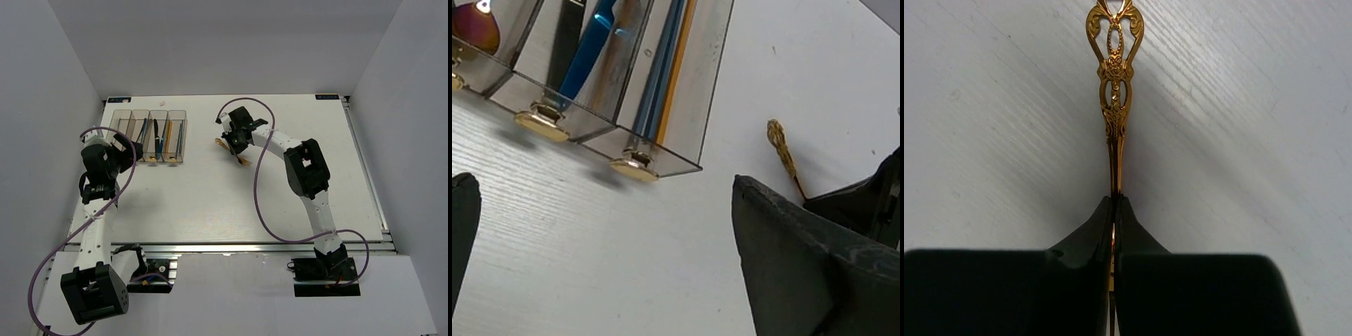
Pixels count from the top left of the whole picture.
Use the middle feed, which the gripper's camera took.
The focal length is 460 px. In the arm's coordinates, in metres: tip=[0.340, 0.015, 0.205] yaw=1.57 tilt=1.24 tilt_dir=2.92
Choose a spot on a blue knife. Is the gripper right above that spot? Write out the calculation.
Blue knife: at (609, 2)
Spot straight below the gripper: (456, 226)
Offset right in the picture: about 0.106 m
Offset up in the picture: about 0.199 m
Picture right, in the arm's axes = (cos(yaw), sin(yaw)) = (cos(1.57), sin(1.57)) = (0.001, 1.000)
Picture up, in the arm's axes = (-sin(yaw), cos(yaw)) = (-1.000, 0.001)
Move = offset right * picture right + offset up * picture up = 0.106 * (0.001, 1.000) + 0.199 * (-1.000, 0.001) = (-0.199, 0.106) m
New position = tip + move = (0.340, 0.015) + (-0.199, 0.106) = (0.141, 0.121) m
Distance to move = sqrt((-0.199)^2 + 0.106^2) = 0.225 m
Lined up (within 0.02 m)? 0.225 >= 0.02, so no
